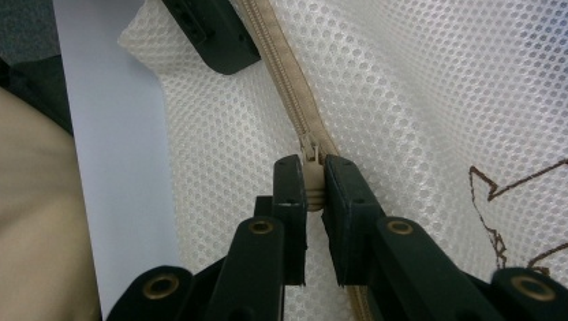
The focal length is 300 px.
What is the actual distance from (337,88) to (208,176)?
2.68 inches

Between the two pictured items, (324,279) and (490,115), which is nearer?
(324,279)

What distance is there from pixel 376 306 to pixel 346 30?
3.69 inches

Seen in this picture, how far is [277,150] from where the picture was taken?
107 mm

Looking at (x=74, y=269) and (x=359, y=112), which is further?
(x=74, y=269)

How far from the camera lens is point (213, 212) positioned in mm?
124

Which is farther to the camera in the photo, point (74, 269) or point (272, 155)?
point (74, 269)

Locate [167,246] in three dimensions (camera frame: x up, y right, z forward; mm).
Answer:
(-42, -56, 144)

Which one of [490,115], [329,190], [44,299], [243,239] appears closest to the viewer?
[243,239]

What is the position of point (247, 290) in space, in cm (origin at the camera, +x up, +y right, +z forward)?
(-2.3, -0.6, 5.2)

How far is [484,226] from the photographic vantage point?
127mm

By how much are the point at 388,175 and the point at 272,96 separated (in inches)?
2.21

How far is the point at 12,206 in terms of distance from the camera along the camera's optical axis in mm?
174

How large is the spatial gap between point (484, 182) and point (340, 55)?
3.45 inches

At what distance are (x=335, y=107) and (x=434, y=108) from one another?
7.0 centimetres

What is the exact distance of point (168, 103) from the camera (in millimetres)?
149

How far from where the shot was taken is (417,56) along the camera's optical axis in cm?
14.7

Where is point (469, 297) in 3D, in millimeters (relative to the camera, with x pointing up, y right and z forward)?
(-23, 31, 49)

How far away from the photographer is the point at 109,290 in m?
0.14

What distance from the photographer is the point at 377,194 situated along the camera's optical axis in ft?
0.31

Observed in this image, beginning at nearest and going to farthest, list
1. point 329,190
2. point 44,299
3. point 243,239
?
point 243,239 → point 329,190 → point 44,299

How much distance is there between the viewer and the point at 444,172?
0.365 ft

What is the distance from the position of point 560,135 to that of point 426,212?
0.268 feet
